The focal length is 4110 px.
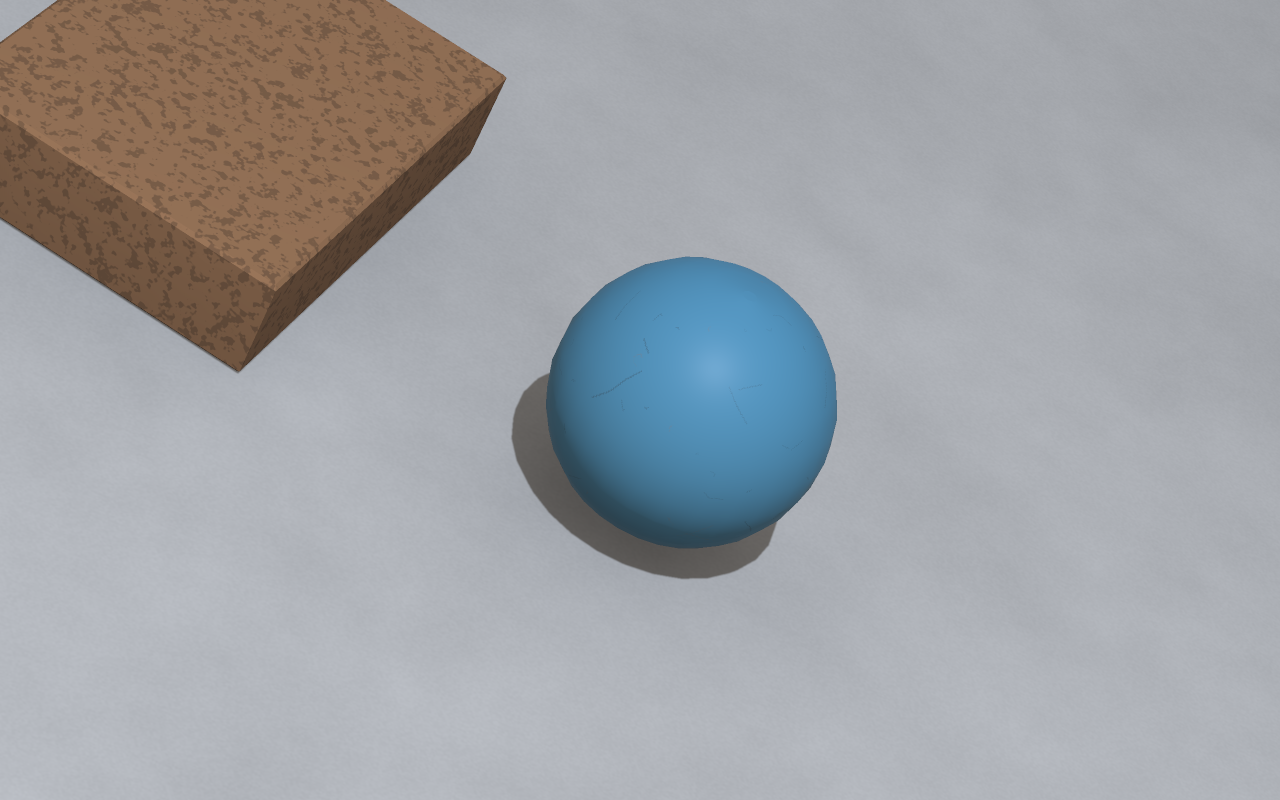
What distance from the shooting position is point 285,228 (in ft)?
2.63

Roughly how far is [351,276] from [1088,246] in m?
0.20

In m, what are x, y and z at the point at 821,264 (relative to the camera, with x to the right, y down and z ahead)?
(0.040, -0.030, 0.908)

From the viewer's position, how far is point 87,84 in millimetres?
810

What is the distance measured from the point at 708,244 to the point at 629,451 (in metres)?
0.13

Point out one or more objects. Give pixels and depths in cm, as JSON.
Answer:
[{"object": "ball", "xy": [691, 402], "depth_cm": 77.4}]

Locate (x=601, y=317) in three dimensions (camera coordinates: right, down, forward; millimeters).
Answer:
(-7, -16, 787)

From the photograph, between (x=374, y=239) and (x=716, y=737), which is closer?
(x=716, y=737)

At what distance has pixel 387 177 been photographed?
82.7cm

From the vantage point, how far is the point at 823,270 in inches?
35.67

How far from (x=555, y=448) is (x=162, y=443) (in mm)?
77

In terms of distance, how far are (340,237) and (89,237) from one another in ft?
0.16

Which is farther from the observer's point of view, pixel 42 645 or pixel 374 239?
pixel 374 239

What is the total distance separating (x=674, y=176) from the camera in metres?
0.91

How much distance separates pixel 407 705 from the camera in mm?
749

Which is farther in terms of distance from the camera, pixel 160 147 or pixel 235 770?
pixel 160 147

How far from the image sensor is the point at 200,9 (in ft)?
2.77

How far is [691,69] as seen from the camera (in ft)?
3.10
